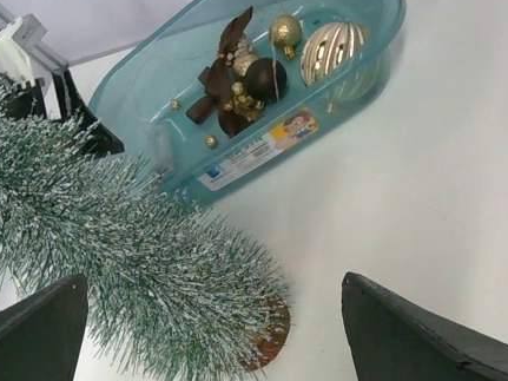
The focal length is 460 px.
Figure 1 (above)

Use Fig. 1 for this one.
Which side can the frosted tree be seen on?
left

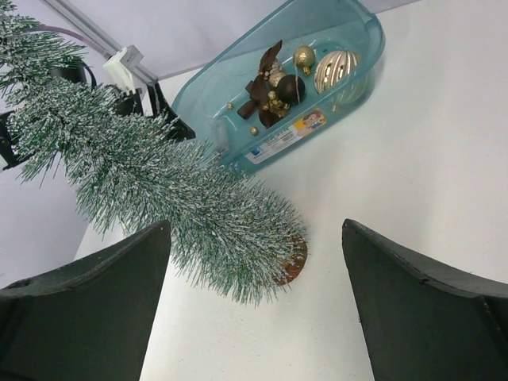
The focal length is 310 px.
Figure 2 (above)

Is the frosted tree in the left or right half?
left

